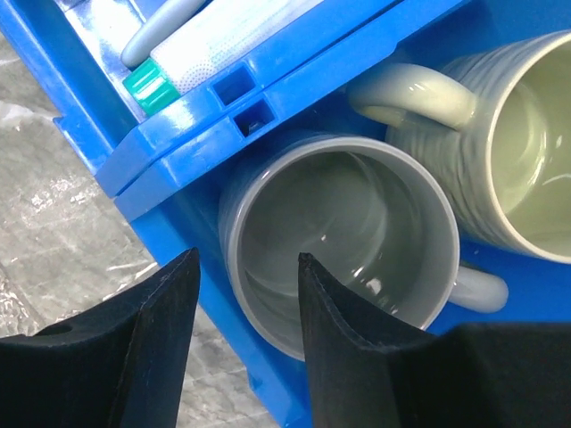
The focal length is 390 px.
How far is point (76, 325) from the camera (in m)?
0.08
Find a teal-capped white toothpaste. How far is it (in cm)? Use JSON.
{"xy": [234, 24], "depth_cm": 18.3}
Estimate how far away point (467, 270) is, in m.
0.17
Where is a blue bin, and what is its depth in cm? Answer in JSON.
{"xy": [161, 160], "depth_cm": 11.3}
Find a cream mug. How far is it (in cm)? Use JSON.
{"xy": [513, 122], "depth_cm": 22.2}
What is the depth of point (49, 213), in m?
0.22
